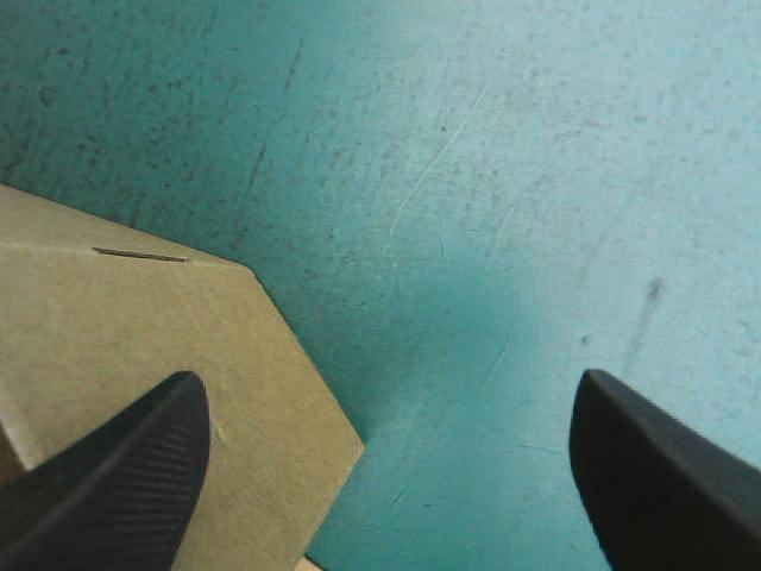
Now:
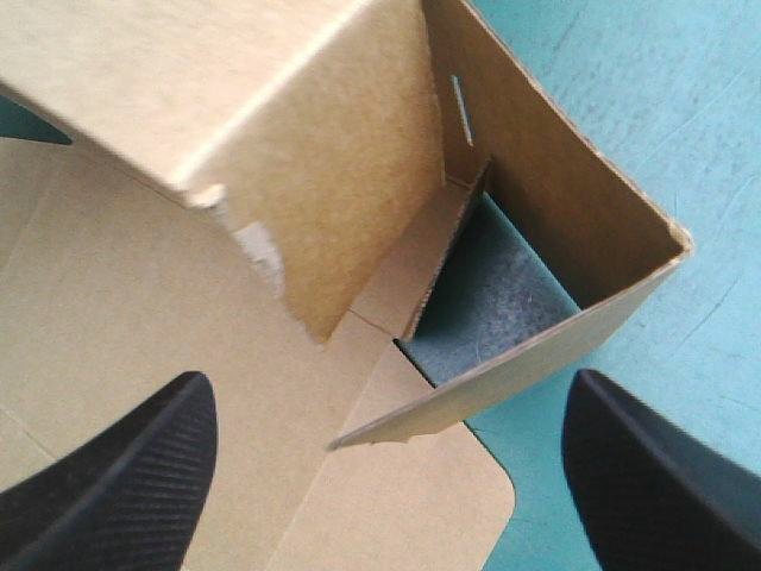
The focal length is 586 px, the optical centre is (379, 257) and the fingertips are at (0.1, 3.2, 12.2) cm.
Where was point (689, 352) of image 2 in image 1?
[482, 406]
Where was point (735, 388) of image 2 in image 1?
[533, 434]
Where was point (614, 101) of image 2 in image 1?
[360, 141]
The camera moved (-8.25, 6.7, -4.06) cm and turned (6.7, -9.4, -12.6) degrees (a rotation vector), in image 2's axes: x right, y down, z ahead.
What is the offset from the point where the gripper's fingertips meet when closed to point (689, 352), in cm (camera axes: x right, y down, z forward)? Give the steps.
In image 1: (482, 406)
Lens distortion: small
Without the rotation = (482, 406) rotated by (-6.7, 9.4, 12.6) degrees = (544, 521)
Shift in y = 521 - 352 = 169 px
Pixels from centre = 521 - 257 = 264 px
Depth = (focal length · move down - pixels from centre · move ahead) / shift = (586 · 6.7 - 264 · (-4.06)) / 169 = (3926.2 - (-1071.84)) / 169 = 4998.04 / 169 = 29.6 cm
Right of the camera ≈ 15.5 cm
Down from the camera ≈ 4.8 cm
Offset = (right, down, depth) - fingertips = (15.5, 4.8, 29.6) - (0.1, 3.2, 12.2) = (15.4, 1.6, 17.4) cm
Would closing now pinch that exact spot? no
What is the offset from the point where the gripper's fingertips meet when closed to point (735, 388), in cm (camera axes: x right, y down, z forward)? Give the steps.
In image 1: (533, 434)
Lens distortion: small
Without the rotation = (533, 434) rotated by (-6.7, 9.4, 12.6) degrees = (595, 568)
Shift in y = 568 - 388 = 180 px
Pixels from centre = 568 - 257 = 311 px
Depth = (focal length · move down - pixels from centre · move ahead) / shift = (586 · 6.7 - 311 · (-4.06)) / 180 = (3926.2 - (-1262.66)) / 180 = 5188.86 / 180 = 28.8 cm
Right of the camera ≈ 17.3 cm
Down from the camera ≈ 6.4 cm
Offset = (right, down, depth) - fingertips = (17.3, 6.4, 28.8) - (0.1, 3.2, 12.2) = (17.2, 3.2, 16.6) cm
Would closing now pinch that exact spot? no
